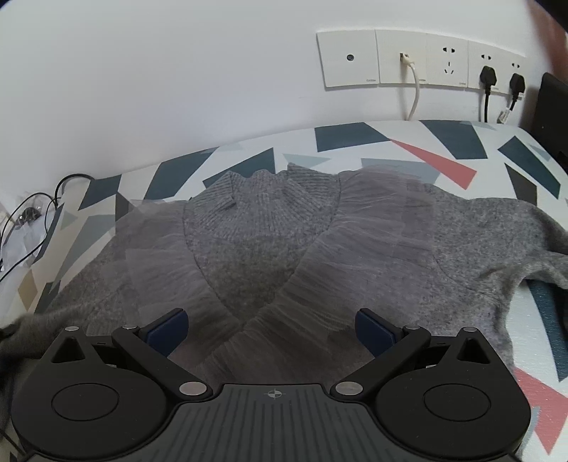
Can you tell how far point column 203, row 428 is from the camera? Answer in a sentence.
It's 44mm away.
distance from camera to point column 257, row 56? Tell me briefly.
311mm from the camera.
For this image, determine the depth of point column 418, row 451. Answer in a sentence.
It's about 34mm away.
